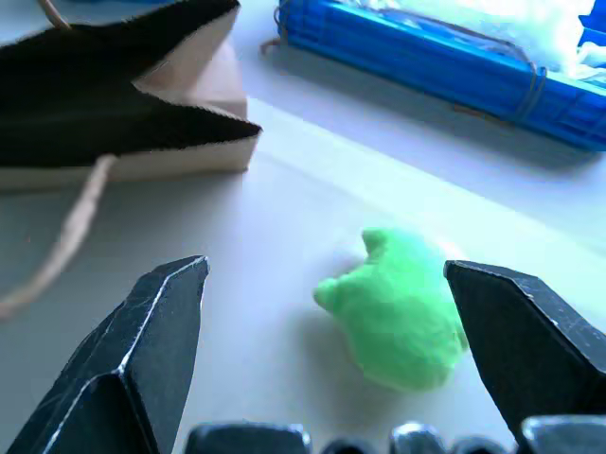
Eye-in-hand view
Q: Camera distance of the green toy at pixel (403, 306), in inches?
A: The camera is 6.6 in from the green toy at pixel (403, 306).
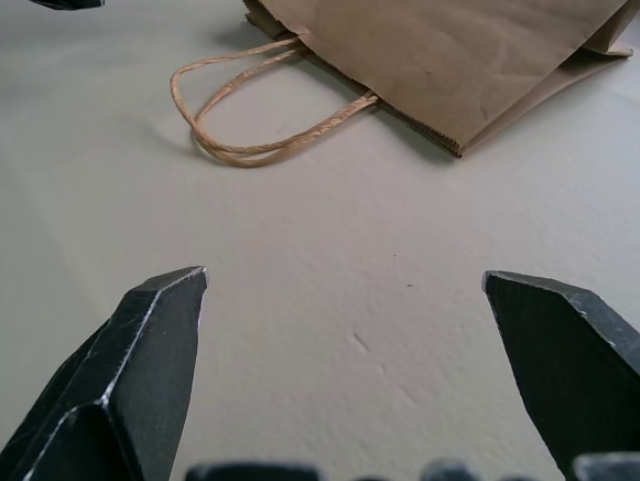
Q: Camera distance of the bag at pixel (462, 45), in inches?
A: The camera is 9.5 in from the bag at pixel (462, 45).
